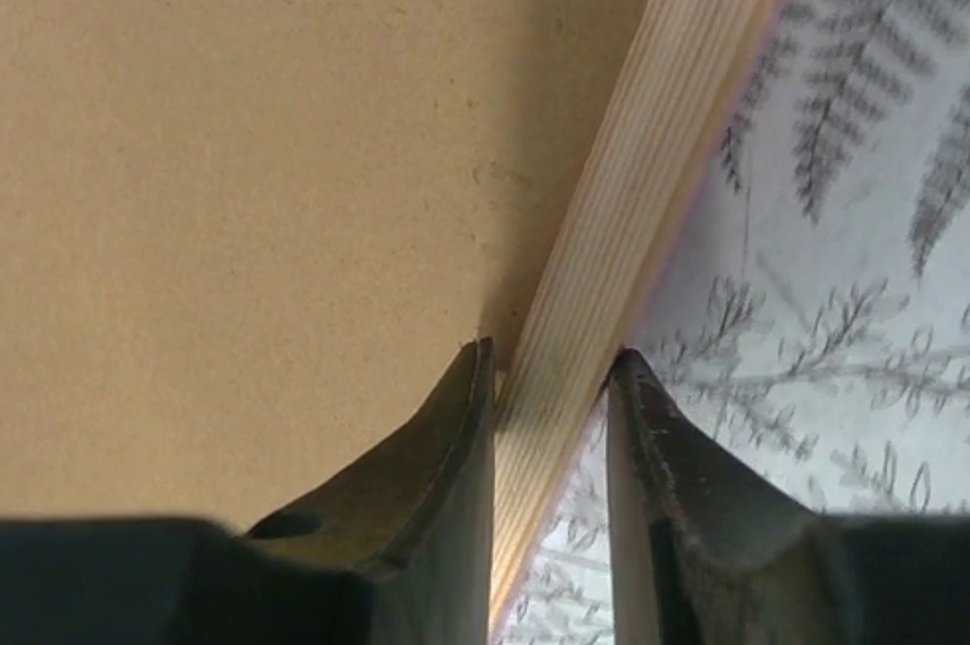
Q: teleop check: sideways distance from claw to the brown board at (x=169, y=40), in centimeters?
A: 7.2 left
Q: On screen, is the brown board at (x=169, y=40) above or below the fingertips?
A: above
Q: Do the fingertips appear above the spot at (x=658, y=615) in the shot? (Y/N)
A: Y
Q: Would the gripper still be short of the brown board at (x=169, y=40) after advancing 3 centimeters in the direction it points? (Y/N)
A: Y
